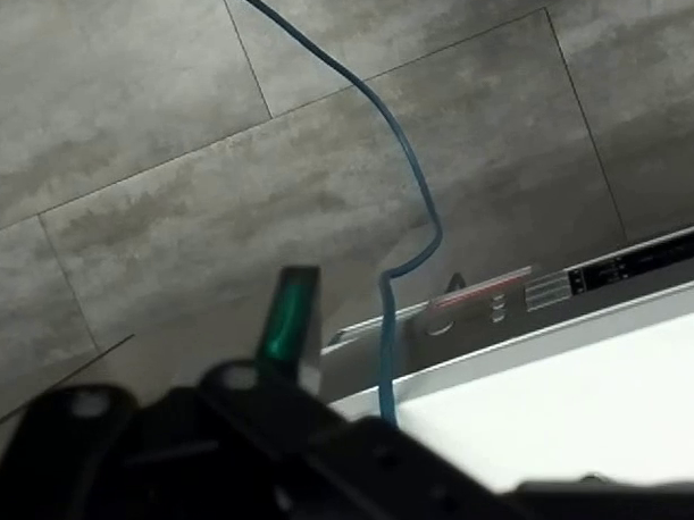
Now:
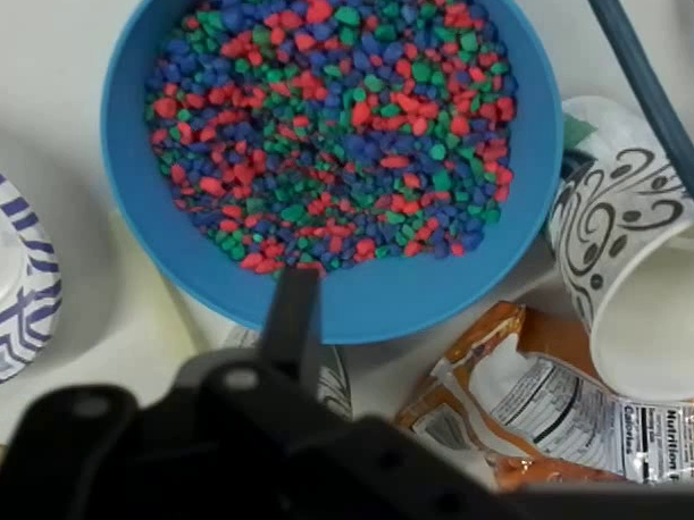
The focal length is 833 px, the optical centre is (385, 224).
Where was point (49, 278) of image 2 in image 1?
out of view
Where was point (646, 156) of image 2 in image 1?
out of view
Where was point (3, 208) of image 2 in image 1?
out of view
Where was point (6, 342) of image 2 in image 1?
out of view
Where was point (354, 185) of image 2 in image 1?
out of view
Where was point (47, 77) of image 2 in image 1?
out of view
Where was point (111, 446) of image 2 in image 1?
on the gripper
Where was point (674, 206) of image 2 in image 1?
out of view
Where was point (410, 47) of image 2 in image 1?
out of view
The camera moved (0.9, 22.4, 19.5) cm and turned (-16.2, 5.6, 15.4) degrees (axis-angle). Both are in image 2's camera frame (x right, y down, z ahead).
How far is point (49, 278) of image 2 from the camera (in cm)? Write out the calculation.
Same point in image 1: out of view, so can't triangulate
Depth by eye ≈ 37.9 cm
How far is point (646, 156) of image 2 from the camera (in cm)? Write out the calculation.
Same point in image 1: out of view, so can't triangulate
Depth by eye ≈ 30.6 cm
